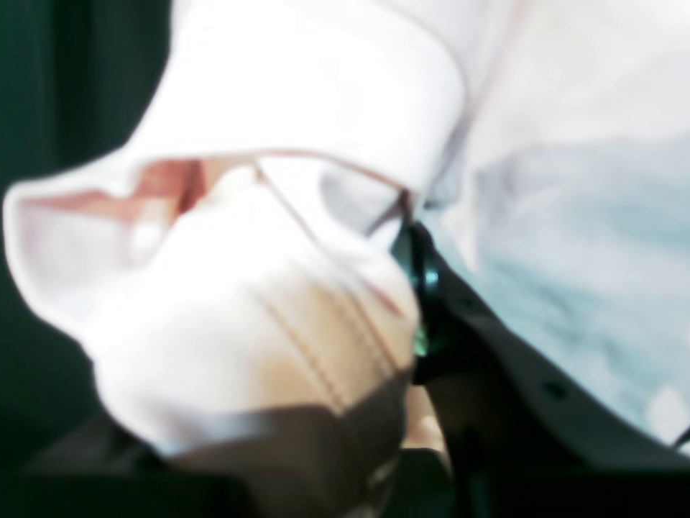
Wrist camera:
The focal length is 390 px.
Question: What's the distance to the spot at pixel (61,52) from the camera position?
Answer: 164 mm.

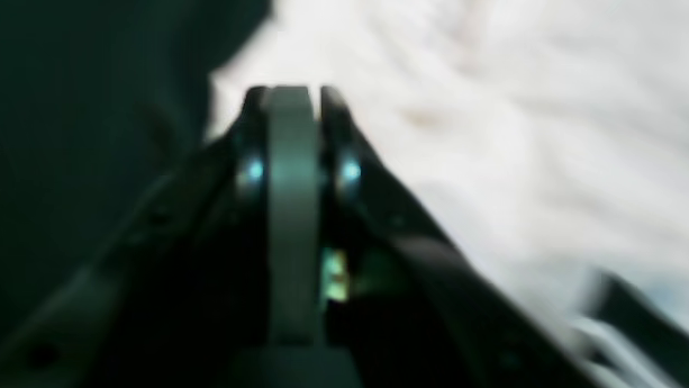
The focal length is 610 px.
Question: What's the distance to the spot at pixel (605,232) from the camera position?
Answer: 219 mm.

